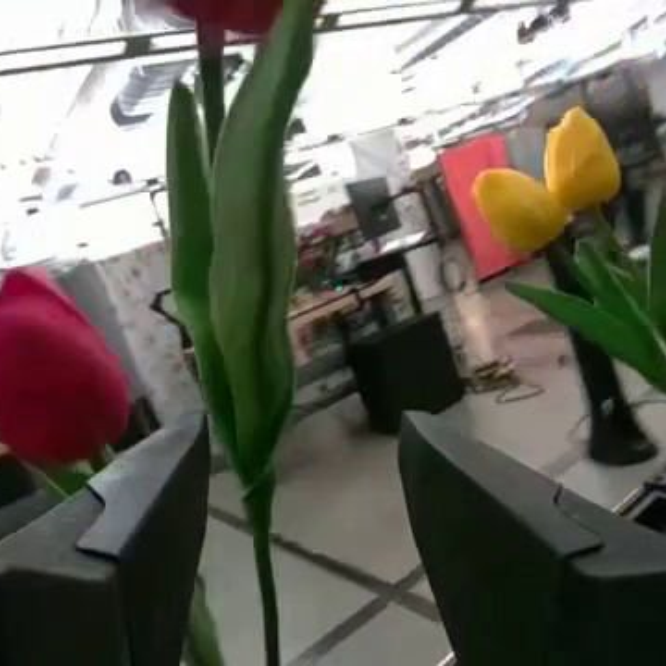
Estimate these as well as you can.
How far should I advance the hand so its fingertips are level with the yellow tulip located at (518,206)?
around 8in
Please state the horizontal and vertical adjustment that aligns the gripper's axis with the yellow tulip located at (518,206).
5in right / 1in up
